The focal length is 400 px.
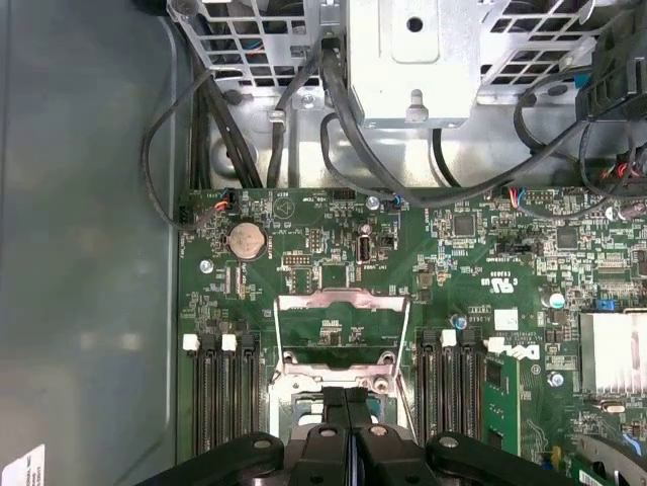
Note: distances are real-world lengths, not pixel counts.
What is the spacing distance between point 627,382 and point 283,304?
188 mm

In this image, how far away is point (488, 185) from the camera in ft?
0.71

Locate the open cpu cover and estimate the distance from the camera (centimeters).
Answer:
(344, 296), 21.3 centimeters

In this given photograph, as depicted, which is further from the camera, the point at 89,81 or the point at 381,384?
the point at 381,384

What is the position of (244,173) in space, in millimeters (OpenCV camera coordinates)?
(-46, -44, 240)

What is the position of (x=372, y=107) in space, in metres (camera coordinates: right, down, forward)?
(0.019, -0.052, 0.148)

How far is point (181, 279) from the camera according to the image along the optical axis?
228 mm

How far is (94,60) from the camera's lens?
15.1 centimetres

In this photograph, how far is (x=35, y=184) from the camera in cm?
11.6

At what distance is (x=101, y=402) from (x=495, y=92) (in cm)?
26.3

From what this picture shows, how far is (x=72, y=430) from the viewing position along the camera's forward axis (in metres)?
0.14

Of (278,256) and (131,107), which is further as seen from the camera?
(278,256)

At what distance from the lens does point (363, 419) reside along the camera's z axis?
0.13 m

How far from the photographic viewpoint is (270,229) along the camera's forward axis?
9.01 inches

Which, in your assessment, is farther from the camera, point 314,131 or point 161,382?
point 314,131

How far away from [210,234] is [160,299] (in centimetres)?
4.5

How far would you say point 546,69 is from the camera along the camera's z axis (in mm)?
219

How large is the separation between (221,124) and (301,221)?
0.08m
